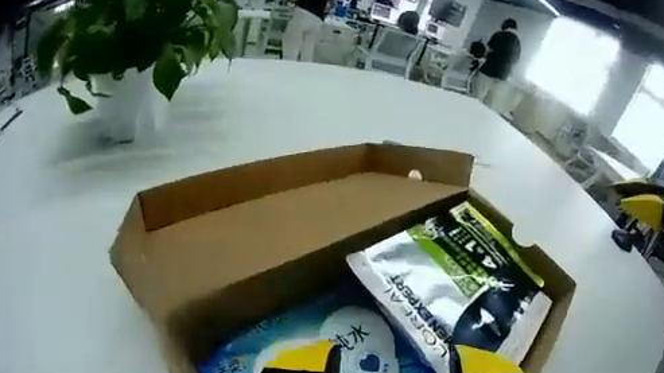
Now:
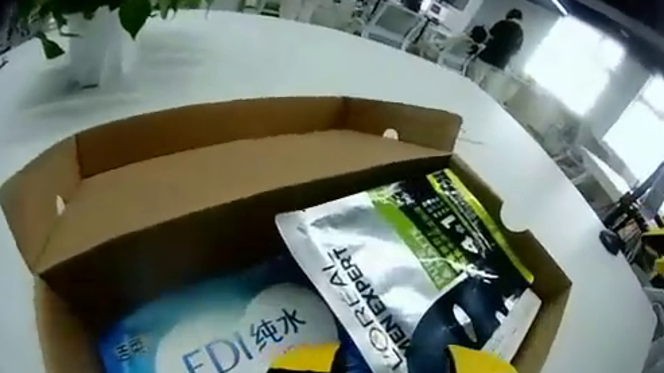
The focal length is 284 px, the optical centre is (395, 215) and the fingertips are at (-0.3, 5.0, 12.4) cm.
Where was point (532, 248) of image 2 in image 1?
[540, 258]
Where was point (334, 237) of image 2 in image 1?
[389, 268]
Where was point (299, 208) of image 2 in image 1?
[359, 248]
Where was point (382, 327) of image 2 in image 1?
[430, 329]
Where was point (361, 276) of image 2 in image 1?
[412, 294]
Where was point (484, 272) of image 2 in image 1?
[502, 282]
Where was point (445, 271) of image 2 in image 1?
[471, 284]
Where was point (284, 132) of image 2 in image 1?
[320, 180]
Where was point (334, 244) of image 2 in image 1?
[390, 273]
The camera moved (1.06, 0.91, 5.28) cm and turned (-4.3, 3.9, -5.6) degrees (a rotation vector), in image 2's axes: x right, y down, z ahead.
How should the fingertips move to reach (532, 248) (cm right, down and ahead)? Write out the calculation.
In image 1: (540, 258)
Lens distortion: too large to triangulate
Depth by eye ≈ 20.8 cm
Right of the camera ≈ 11.0 cm
Down from the camera ≈ 2.7 cm
Offset = (right, down, depth) - fingertips = (11.0, 2.7, 20.8) - (-0.3, 5.0, 12.4) = (11.3, -2.3, 8.4) cm
Between the fingers? no
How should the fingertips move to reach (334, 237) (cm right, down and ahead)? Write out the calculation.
In image 1: (389, 268)
Lens distortion: small
With the camera's turn undone = (389, 268) rotated by (4.3, -3.9, 5.6) degrees = (366, 245)
Parallax in x = 366 - 334 = 32 px
Pixels from centre = 366 - 395 = -29 px
Depth = (focal length * move right - pixels from centre * move ahead) / parallax = (284 * 1.06 - (-29) * 5.28) / 32 = (301.04 - (-153.12)) / 32 = 454.16 / 32 = 14.2 cm
Right of the camera = (x - centre x) * depth / focal length = (334 - 395) * 14.2 / 284 = -3.0 cm
Down from the camera = (y - centre y) * depth / focal length = (237 - 215) * 14.2 / 284 = 1.1 cm
Offset = (right, down, depth) - fingertips = (-3.0, 1.1, 14.2) - (-0.3, 5.0, 12.4) = (-2.7, -3.9, 1.8) cm
Between the fingers? no
